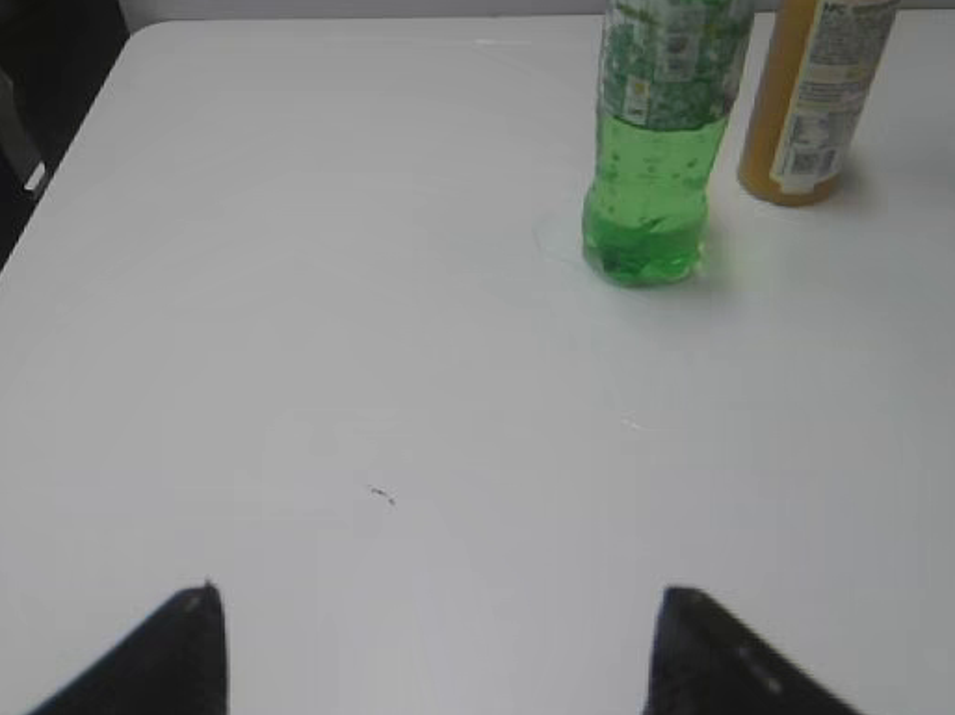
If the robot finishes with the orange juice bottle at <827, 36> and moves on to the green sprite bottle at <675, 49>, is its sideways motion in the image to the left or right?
left
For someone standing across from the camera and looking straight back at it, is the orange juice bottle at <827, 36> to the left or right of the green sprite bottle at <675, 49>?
left
